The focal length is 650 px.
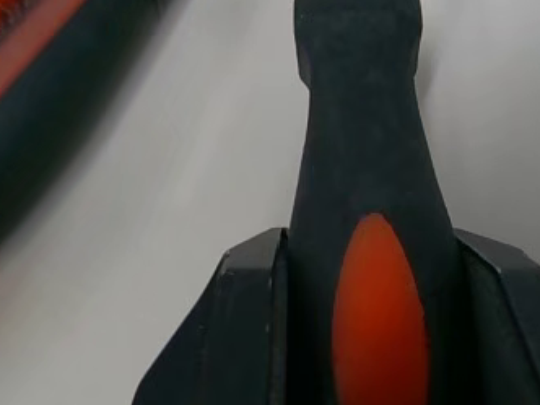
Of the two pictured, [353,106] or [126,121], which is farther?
[126,121]

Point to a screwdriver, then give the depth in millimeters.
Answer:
[376,298], 73 millimeters

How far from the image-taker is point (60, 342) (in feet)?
0.35

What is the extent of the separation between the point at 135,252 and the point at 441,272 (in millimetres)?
58

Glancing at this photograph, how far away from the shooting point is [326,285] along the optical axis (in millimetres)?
75

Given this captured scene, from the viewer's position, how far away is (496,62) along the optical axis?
13.0 cm

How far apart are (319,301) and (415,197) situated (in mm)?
18

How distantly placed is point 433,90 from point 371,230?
60 millimetres

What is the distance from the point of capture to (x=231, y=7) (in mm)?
139

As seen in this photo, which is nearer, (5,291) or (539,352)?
(539,352)

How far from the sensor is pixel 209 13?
138 millimetres

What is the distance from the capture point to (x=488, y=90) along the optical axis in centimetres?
12.6

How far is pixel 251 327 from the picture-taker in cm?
6.6

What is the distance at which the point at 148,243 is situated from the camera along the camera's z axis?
11.4cm

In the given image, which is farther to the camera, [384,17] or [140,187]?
[140,187]

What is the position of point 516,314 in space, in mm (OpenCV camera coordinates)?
(26, 12, 65)

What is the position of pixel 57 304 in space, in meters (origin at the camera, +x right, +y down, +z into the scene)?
(-0.035, 0.017, 0.109)

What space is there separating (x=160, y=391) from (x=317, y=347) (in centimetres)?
1.8
